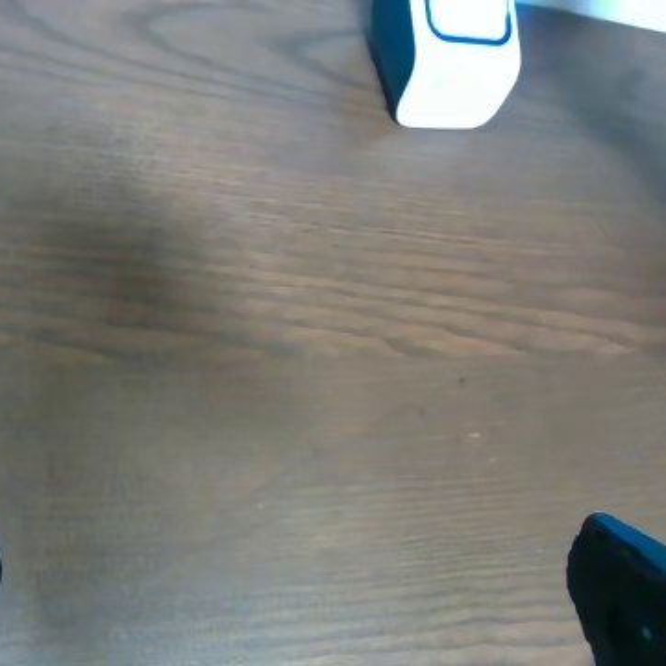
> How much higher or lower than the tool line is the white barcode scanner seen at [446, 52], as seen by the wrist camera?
0.065 metres up in the wrist view.
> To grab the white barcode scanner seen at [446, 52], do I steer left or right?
Right, no doubt.
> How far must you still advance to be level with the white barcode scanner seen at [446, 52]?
Approx. 0.375 metres.
